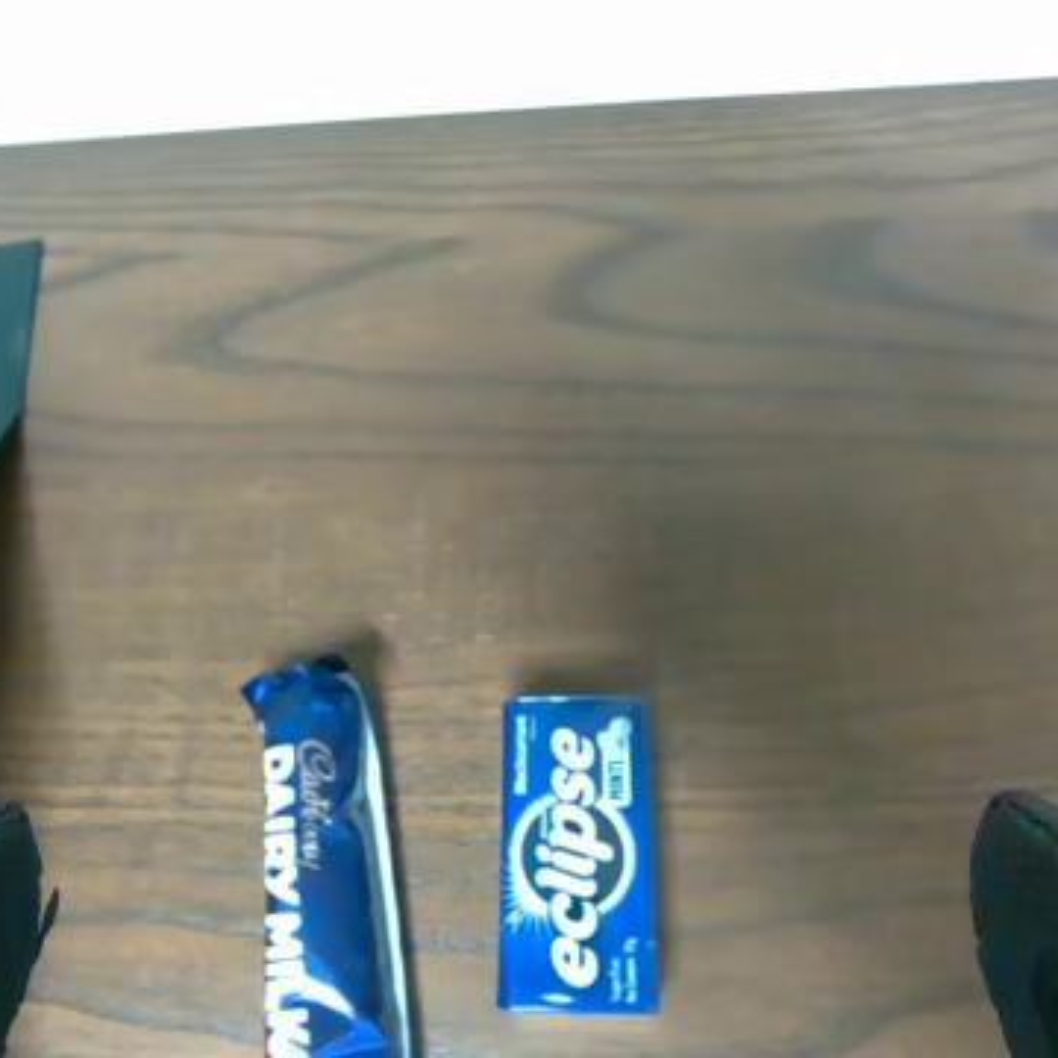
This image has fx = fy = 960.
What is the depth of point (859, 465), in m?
0.301
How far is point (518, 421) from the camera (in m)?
0.319
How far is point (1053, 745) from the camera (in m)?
0.261
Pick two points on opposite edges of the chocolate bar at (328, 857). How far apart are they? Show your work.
True size ~ 3.7 cm
Edge pixels: (264, 861), (396, 853)
Size in the image = sqrt((396 - 264)**2 + (861 - 853)**2) = 132 px
